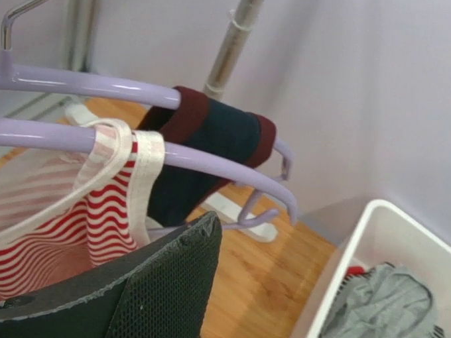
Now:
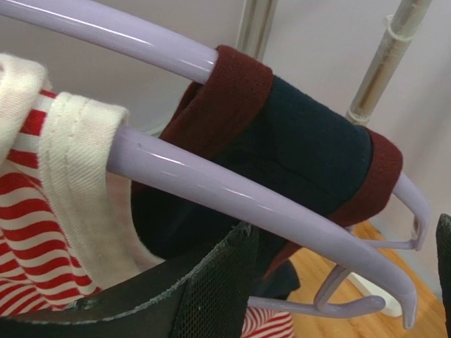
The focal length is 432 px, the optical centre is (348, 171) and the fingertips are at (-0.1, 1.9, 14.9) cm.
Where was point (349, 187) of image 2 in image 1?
[250, 148]
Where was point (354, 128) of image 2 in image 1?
[249, 116]
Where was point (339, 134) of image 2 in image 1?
[243, 122]
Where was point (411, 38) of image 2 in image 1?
[251, 27]
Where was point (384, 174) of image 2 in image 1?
[268, 138]
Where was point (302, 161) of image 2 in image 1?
[224, 142]
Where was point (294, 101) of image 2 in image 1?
[220, 110]
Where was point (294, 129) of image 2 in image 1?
[218, 126]
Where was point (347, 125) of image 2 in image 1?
[246, 116]
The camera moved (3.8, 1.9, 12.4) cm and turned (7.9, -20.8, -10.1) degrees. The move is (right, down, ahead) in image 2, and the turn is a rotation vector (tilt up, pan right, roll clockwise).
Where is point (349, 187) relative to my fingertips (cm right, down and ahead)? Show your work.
Same point in image 1: (250, 148)
Lens distortion: small
Without the rotation = (250, 148) rotated by (-7.9, 20.8, 10.1) degrees = (408, 205)
Shift in x = 408 − 349 = 59 px
Pixels from centre = 408 − 348 = 60 px
Depth = (focal length × move right − pixels from centre × move ahead) ÷ shift = (432 × 3.8 − 60 × 12.4) ÷ 59 = (1641.6 − 744) ÷ 59 = 897.6 ÷ 59 = 15.2 cm
Right of the camera = (x − centre x) × depth ÷ focal length = (349 − 348) × 15.2 ÷ 432 = 0.0 cm
Down from the camera = (y − centre y) × depth ÷ focal length = (187 − 171) × 15.2 ÷ 432 = 0.6 cm
From the fingertips = (right, down, depth) − fingertips = (0.0, 0.6, 15.2) − (-0.1, 1.9, 14.9) = (0.1, -1.3, 0.3) cm
Between the fingers? maybe
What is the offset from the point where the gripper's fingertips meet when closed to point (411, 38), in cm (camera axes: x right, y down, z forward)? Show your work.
Same point in image 1: (251, 27)
Lens distortion: small
Without the rotation = (251, 27) rotated by (-7.9, 20.8, 10.1) degrees = (430, 91)
Shift in y = 91 − 38 = 53 px
Pixels from centre = 91 − 171 = -80 px
Depth = (focal length × move down − pixels from centre × move ahead) ÷ shift = (432 × 1.9 − (-80) × 12.4) ÷ 53 = (820.8 − (-992)) ÷ 53 = 1812.8 ÷ 53 = 34.2 cm
Right of the camera = (x − centre x) × depth ÷ focal length = (411 − 348) × 34.2 ÷ 432 = 5.0 cm
Down from the camera = (y − centre y) × depth ÷ focal length = (38 − 171) × 34.2 ÷ 432 = -10.5 cm
From the fingertips = (right, down, depth) − fingertips = (5.0, -10.5, 34.2) − (-0.1, 1.9, 14.9) = (5.1, -12.4, 19.3) cm
Between the fingers? no
